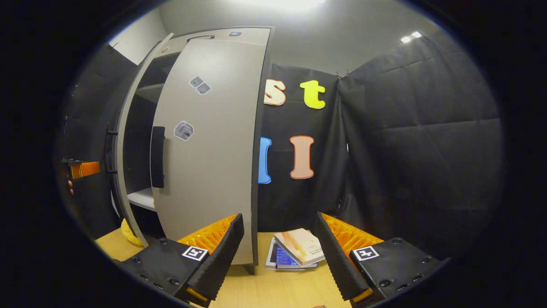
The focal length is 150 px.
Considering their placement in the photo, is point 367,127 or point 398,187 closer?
point 398,187

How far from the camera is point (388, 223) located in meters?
0.500

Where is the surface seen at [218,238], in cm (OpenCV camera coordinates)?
(-4.4, 7.5, 9.3)

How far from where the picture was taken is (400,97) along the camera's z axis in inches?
17.99

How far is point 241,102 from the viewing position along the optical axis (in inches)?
13.08

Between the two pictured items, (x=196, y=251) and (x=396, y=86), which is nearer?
(x=196, y=251)

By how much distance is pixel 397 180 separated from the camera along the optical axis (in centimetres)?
49.6

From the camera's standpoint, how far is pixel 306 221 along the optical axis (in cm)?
97.4

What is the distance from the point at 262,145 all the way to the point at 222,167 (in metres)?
0.605

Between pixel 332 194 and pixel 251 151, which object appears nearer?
pixel 251 151

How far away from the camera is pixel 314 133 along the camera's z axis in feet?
3.288

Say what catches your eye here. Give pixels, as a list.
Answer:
- wooden table [270,294]
- white shelf [141,199]
- yellow plush toy [128,231]

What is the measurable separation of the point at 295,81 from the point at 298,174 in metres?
0.785

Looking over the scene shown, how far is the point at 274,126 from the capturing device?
0.954m

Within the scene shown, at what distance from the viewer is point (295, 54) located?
0.990 m

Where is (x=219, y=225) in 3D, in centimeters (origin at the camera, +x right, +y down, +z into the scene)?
(-5.2, 7.5, 11.7)

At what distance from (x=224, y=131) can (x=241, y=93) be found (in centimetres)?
11.5

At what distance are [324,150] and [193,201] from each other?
3.001 ft
